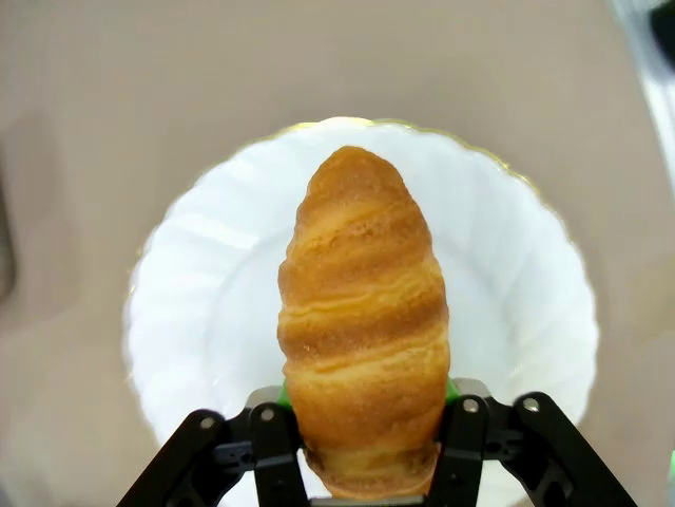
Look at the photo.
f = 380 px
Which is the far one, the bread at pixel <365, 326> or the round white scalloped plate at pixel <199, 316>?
The round white scalloped plate

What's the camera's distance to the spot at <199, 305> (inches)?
5.8 inches

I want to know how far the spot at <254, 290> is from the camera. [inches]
5.7 inches

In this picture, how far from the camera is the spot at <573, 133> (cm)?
13.6 centimeters

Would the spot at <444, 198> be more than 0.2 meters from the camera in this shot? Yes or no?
No

